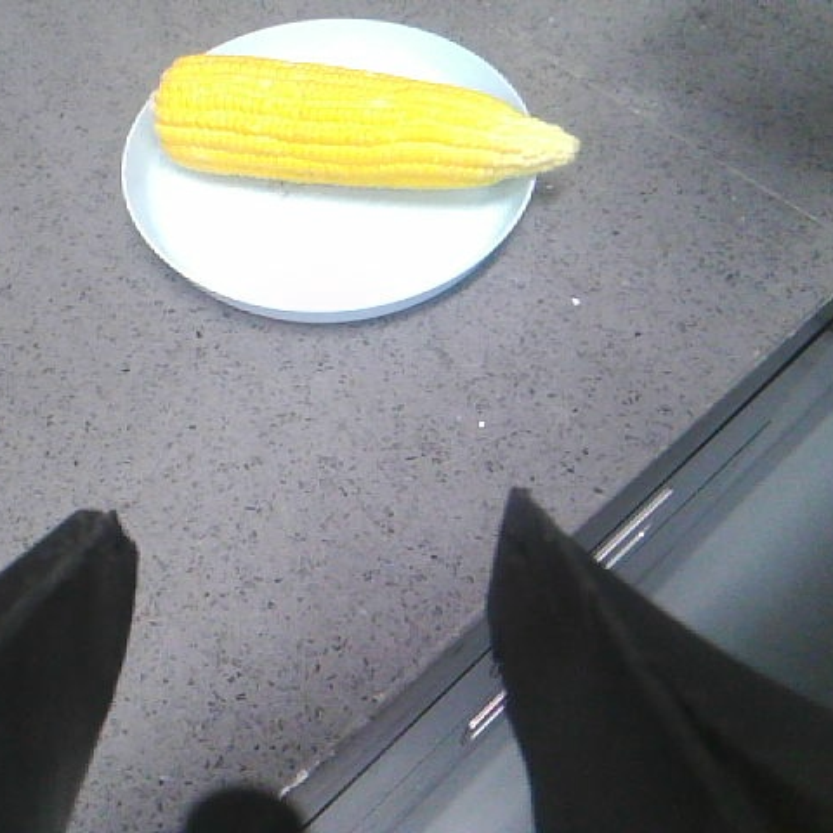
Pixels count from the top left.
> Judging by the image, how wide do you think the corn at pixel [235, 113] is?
5 centimetres
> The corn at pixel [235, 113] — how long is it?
18 centimetres
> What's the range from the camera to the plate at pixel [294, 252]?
37 centimetres
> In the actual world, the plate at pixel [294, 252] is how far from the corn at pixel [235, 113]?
6 centimetres
